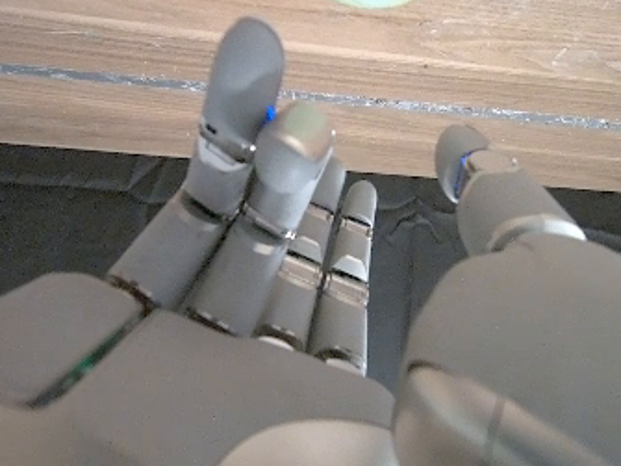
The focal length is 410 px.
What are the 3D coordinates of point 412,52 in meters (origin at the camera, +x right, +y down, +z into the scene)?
(0.068, -0.110, 0.276)

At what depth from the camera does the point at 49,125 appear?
46.4 cm

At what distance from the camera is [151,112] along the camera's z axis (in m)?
0.407

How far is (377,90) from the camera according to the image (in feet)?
1.093

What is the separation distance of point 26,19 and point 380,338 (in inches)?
20.83

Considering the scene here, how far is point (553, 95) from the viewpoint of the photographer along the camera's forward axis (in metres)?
0.330

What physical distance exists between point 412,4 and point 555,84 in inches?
5.98

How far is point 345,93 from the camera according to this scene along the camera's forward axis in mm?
343

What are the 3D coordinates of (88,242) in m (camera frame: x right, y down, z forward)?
(-0.302, 0.012, 0.563)

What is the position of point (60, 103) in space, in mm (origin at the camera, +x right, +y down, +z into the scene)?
(-237, -113, 395)

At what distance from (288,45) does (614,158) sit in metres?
0.433

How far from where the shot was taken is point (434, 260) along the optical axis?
63.3 centimetres

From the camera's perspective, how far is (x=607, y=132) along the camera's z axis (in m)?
0.409

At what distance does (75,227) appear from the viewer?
1.845 feet

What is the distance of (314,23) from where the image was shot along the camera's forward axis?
0.814ft

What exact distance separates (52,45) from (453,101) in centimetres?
30.5
